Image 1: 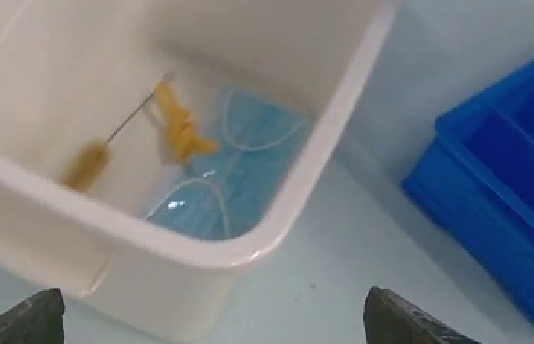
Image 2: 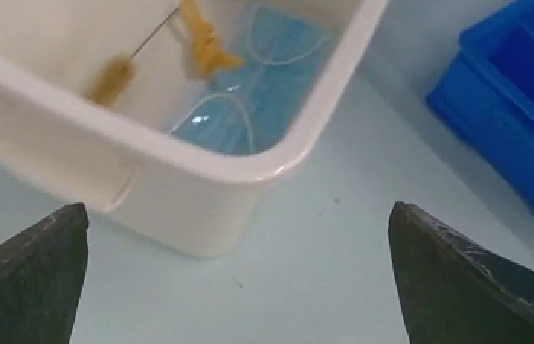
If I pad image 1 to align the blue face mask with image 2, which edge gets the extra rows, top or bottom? bottom
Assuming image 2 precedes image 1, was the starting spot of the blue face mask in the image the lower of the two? no
